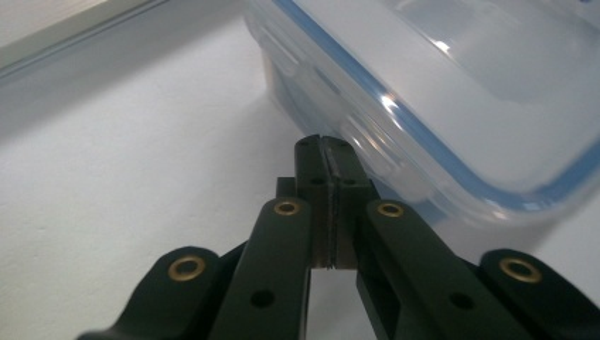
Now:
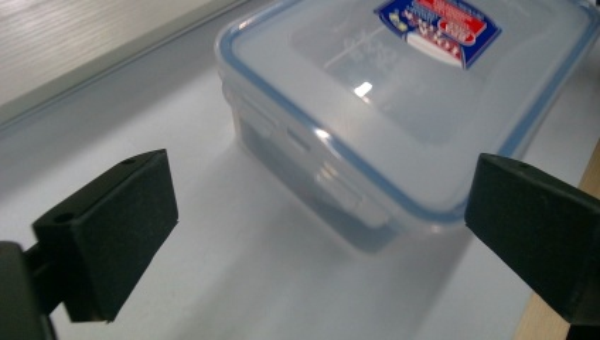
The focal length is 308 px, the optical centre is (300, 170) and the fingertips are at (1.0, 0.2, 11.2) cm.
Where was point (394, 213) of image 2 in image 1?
[442, 186]
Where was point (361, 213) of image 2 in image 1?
[397, 181]
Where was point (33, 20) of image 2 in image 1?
out of view
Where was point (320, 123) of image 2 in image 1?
[360, 62]
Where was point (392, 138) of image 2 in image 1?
[461, 91]
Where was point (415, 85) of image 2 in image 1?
[514, 30]
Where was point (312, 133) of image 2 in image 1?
[345, 73]
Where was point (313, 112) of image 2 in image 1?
[354, 47]
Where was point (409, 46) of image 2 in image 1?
out of view
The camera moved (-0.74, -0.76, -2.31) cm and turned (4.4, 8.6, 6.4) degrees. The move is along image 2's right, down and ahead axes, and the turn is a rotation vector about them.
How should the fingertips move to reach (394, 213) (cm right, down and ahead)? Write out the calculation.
Match in image 1: (442, 186)
Lens distortion: small
Without the rotation = (442, 186) rotated by (-4.4, -8.6, -6.4) degrees = (392, 196)
Shift in y = 196 - 213 = -17 px
Pixels from centre = 196 - 170 = 26 px
Depth = (focal length * move down - pixels from centre * move ahead) / shift = (308 * (-0.76) - 26 * (-2.31)) / (-17) = (-234.08 - (-60.06)) / (-17) = -174.02 / (-17) = 10.2 cm
Right of the camera = (x - centre x) * depth / focal length = (394 - 300) * 10.2 / 308 = 3.1 cm
Down from the camera = (y - centre y) * depth / focal length = (213 - 170) * 10.2 / 308 = 1.4 cm
From the fingertips = (right, down, depth) - fingertips = (3.1, 1.4, 10.2) - (1.0, 0.2, 11.2) = (2.1, 1.2, -1.0) cm
If I closed now, would that point be between the fingertips? maybe
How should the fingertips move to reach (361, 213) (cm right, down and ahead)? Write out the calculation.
Match in image 1: (397, 181)
Lens distortion: small
Without the rotation = (397, 181) rotated by (-4.4, -8.6, -6.4) degrees = (350, 196)
Shift in y = 196 - 213 = -17 px
Pixels from centre = 196 - 170 = 26 px
Depth = (focal length * move down - pixels from centre * move ahead) / shift = (308 * (-0.76) - 26 * (-2.31)) / (-17) = (-234.08 - (-60.06)) / (-17) = -174.02 / (-17) = 10.2 cm
Right of the camera = (x - centre x) * depth / focal length = (361 - 300) * 10.2 / 308 = 2.0 cm
Down from the camera = (y - centre y) * depth / focal length = (213 - 170) * 10.2 / 308 = 1.4 cm
From the fingertips = (right, down, depth) - fingertips = (2.0, 1.4, 10.2) - (1.0, 0.2, 11.2) = (1.0, 1.2, -1.0) cm
If I closed now, would that point be between the fingertips? yes
